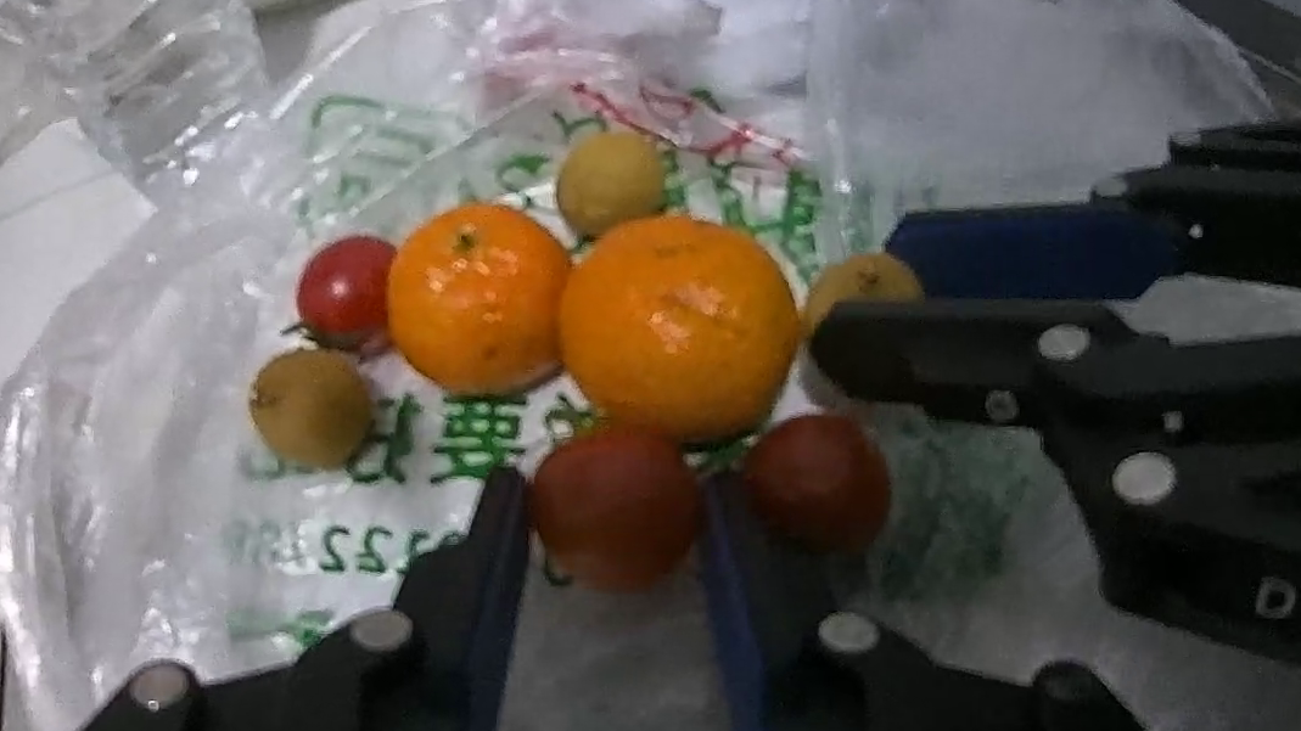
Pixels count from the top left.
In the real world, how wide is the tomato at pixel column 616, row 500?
0.027 m
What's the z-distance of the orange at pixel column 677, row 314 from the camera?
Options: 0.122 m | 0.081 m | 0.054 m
0.122 m
